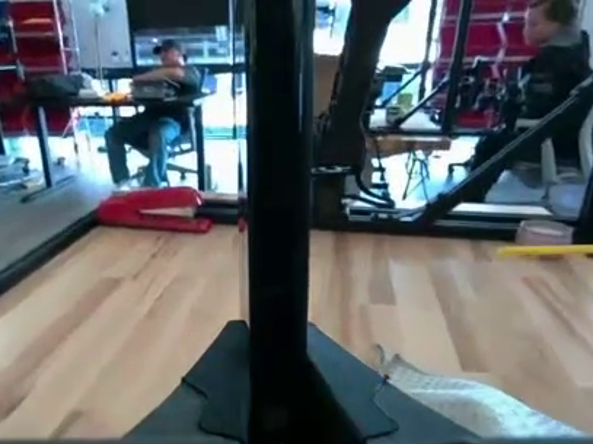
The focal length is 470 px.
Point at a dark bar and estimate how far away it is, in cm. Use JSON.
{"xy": [279, 28], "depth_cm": 7.3}
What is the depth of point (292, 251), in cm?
8.1
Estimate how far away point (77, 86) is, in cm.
341.6
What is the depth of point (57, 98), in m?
3.388
